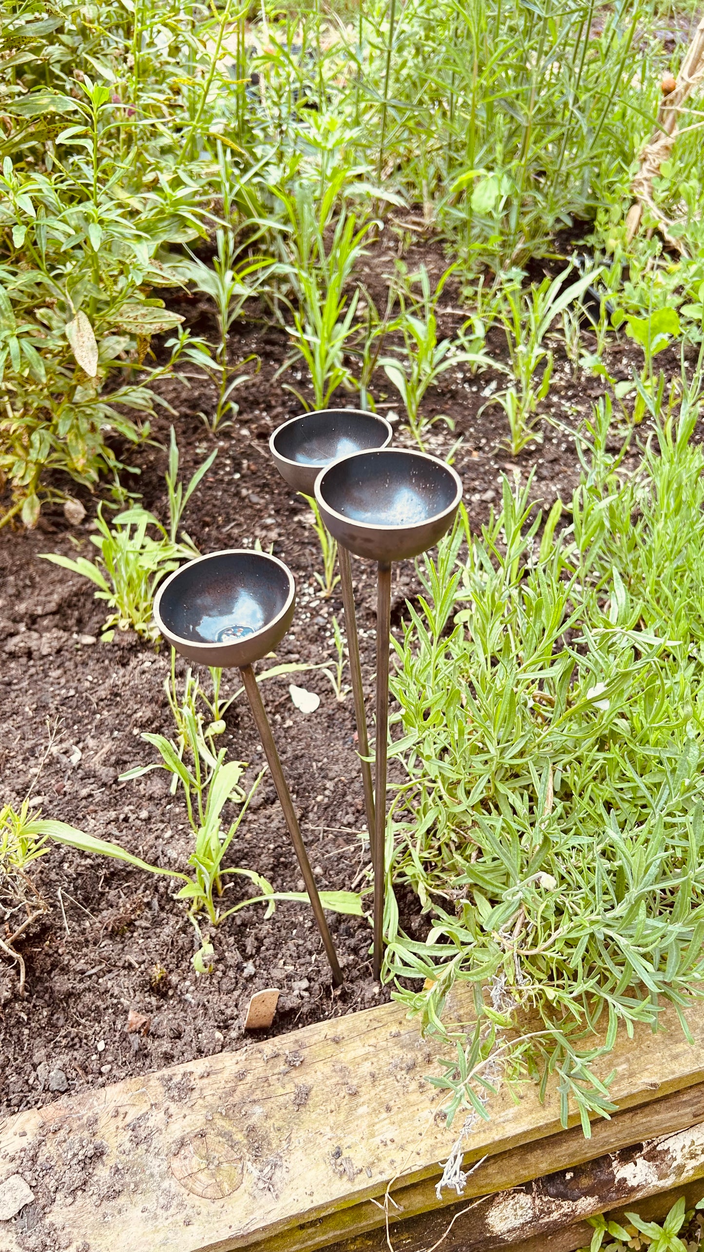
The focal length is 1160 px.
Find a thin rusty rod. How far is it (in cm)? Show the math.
Position in the image: (381, 741)
Edge pixels: (377, 978), (385, 561)
Span in pixels = sqrt((385 - 377)**2 + (978 - 561)**2) = 417 px
Actual span ~ 27.6 cm
Depth = focal length * actual span / span in pixels = 1160 * 27.6 / 417 = 76.8 cm
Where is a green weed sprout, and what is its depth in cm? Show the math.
Position in the image: (203, 820)
Edge pixels: (143, 735), (268, 915)
Span in pixels = sqrt((268 - 143)**2 + (915 - 735)**2) = 219 px
Actual span ~ 19.7 cm
Depth = focal length * actual span / span in pixels = 1160 * 19.7 / 219 = 104.3 cm
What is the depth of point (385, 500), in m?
0.813
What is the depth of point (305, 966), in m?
1.013
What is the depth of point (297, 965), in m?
1.013
